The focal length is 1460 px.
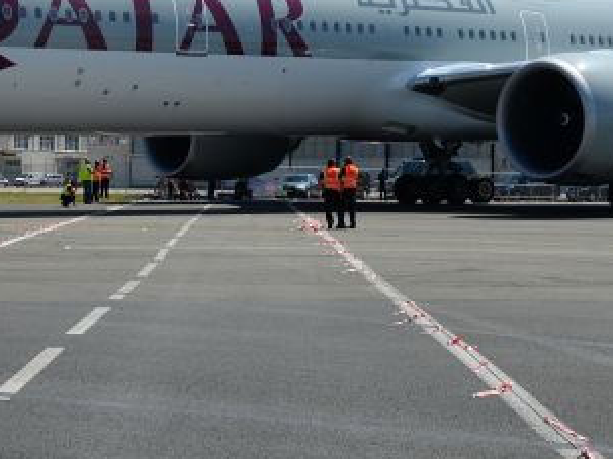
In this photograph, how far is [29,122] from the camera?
3022cm

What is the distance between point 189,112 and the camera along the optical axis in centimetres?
3215

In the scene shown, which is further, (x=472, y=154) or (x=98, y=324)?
(x=472, y=154)

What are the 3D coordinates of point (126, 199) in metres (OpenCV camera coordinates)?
(-6.38, -1.07, 51.36)

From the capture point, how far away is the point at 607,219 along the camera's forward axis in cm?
3397

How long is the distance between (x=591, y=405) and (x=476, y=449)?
1.62 meters

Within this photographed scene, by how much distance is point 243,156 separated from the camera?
1471 inches

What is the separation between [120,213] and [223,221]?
508 cm

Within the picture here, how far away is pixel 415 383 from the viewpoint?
939 cm

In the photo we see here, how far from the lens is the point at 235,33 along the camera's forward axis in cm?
3168

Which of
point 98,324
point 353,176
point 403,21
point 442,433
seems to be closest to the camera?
point 442,433

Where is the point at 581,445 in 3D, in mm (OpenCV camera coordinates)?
(1362, 1077, 7533)

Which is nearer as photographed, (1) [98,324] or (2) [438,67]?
(1) [98,324]

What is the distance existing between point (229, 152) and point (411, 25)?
223 inches

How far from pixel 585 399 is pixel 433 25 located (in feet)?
89.5

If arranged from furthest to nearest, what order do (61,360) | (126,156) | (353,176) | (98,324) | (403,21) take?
(126,156)
(403,21)
(353,176)
(98,324)
(61,360)

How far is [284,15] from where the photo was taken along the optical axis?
32671 millimetres

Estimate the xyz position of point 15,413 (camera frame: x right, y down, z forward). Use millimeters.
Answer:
(-1614, 1024, 8004)

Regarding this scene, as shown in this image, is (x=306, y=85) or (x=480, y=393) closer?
(x=480, y=393)

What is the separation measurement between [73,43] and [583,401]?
71.7 ft

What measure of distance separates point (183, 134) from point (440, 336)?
896 inches

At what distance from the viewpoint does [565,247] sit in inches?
920

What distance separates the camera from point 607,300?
1500cm
